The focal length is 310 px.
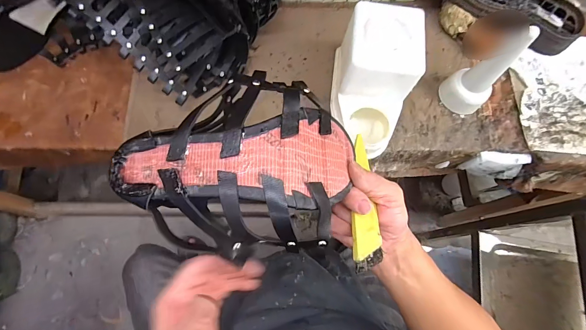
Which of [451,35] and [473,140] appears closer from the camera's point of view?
[473,140]

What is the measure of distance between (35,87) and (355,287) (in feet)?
2.122

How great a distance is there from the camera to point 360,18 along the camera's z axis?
1.434ft

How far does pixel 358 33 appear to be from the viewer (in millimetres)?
430

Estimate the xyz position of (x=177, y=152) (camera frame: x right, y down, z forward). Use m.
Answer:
(-0.092, -0.010, 0.239)

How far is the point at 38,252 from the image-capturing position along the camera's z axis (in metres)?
1.028

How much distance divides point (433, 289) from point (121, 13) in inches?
21.37

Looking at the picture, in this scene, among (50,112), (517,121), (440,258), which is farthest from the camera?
(440,258)

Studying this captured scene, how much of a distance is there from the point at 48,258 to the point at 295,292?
0.988m

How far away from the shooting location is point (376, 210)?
0.991 feet

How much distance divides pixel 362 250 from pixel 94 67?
0.515 meters

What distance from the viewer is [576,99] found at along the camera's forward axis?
549mm

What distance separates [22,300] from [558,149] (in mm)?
1494

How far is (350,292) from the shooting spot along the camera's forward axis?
55.7 centimetres

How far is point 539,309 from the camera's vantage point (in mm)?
684

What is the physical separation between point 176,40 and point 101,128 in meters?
0.184

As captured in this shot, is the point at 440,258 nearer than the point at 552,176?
No

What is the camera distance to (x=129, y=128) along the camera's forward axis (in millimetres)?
469

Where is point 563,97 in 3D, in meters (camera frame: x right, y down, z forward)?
(0.461, -0.116, 0.551)

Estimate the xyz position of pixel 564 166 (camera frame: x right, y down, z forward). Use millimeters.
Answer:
(440, 2, 522)

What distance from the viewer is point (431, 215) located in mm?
1150

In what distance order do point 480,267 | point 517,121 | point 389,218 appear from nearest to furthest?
point 389,218, point 517,121, point 480,267

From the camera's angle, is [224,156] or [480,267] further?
[480,267]
